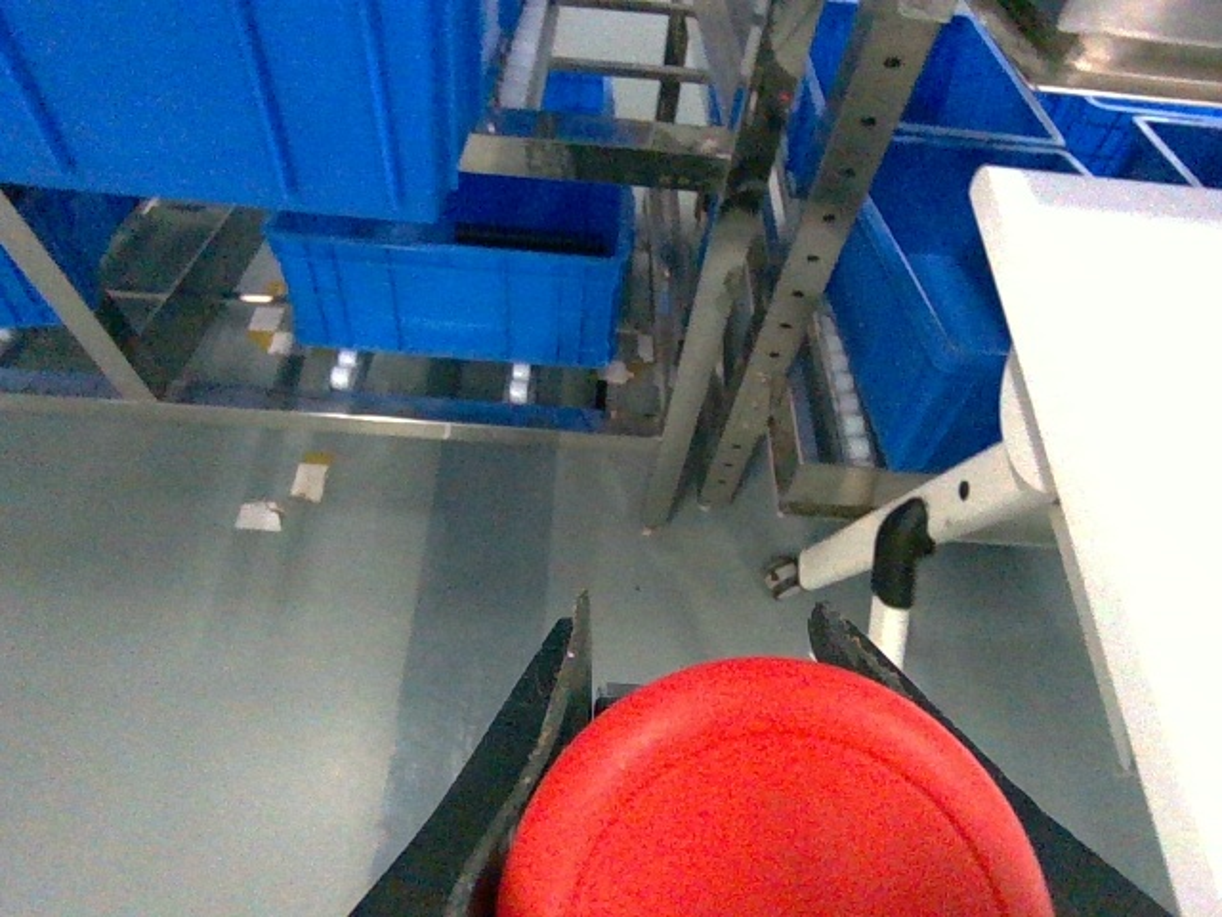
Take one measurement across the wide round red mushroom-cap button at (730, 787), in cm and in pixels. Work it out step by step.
Actual size ≈ 3.8 cm
Edges: (537, 787), (999, 787)
Size in the image = 999 - 537 = 462 px
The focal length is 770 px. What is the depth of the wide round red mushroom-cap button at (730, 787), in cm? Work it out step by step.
Distance from the camera = focal length · actual size / size in the image = 770 · 3.8 / 462 = 6.3 cm
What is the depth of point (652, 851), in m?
0.06
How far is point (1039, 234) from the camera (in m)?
0.51
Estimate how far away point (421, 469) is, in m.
1.24
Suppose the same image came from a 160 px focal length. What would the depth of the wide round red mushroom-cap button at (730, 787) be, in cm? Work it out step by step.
Distance from the camera = focal length · actual size / size in the image = 160 · 3.8 / 462 = 1.3 cm
